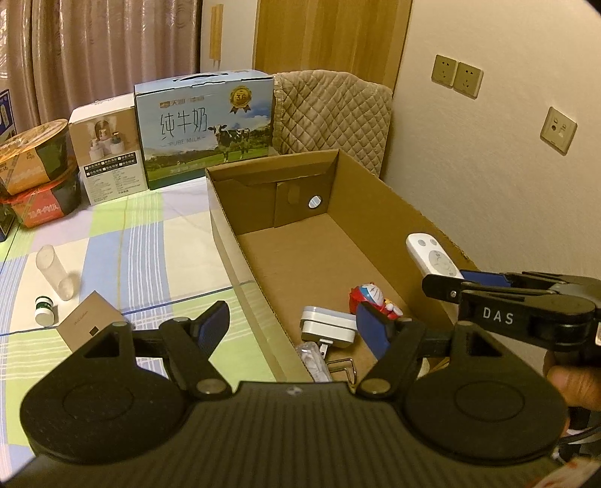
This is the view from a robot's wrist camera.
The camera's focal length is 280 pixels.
I need to know which of the small brown box at pixel (89, 324) and point (339, 81) is farther from the camera. point (339, 81)
Find the depth of point (261, 56). Answer in cm. Just the number. 58.5
how far is the white Midea remote at pixel (431, 256) from the milk carton case at pixel (204, 127) in real life
Answer in cm. Just the number. 46.0
Say the depth of the white Midea remote at pixel (431, 256). Answer in cm. Just the number. 22.6
Work out how far the white square plug-in night light at pixel (328, 326) is from the camera's viewpoint. Answer in cm. Just the number. 28.7
From the camera, how far is the milk carton case at pixel (204, 127)? Answer in cm. Just the number. 49.4
